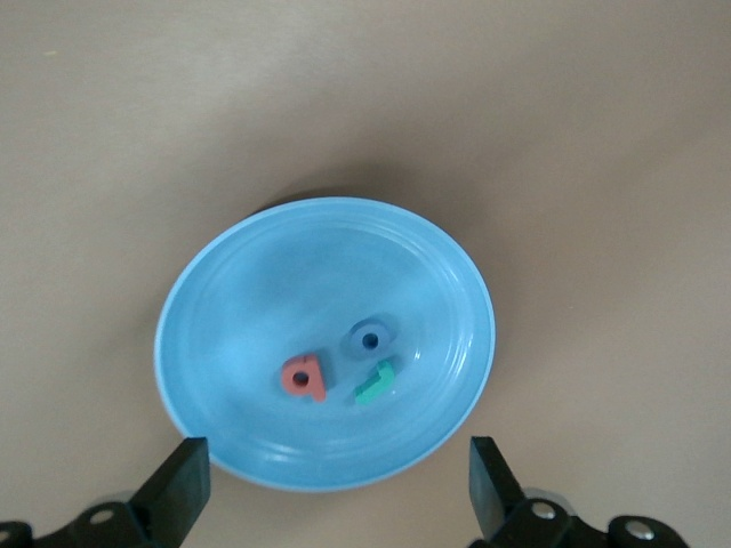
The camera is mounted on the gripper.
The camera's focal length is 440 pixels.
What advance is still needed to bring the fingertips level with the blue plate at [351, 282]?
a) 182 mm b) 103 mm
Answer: b)
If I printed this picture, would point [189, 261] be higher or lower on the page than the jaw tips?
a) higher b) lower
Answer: a)
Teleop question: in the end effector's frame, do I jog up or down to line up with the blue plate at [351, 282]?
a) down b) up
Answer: b)
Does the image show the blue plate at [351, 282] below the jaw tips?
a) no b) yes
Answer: a)
